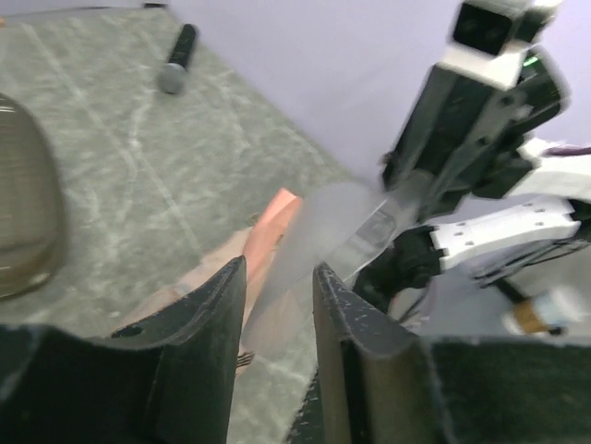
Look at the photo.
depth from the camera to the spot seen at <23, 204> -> 358 millimetres
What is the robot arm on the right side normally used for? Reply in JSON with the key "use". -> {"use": "moving and handling objects"}
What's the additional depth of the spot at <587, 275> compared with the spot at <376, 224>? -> 675 millimetres
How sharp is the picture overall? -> Rather soft and blurry.
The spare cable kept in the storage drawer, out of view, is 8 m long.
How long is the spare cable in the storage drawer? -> The spare cable is 8 m long.
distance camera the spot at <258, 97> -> 837 millimetres
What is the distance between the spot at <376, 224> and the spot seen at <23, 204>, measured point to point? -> 355 millimetres
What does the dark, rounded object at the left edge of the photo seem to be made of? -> It seems to be made of smooth plastic or something similar.
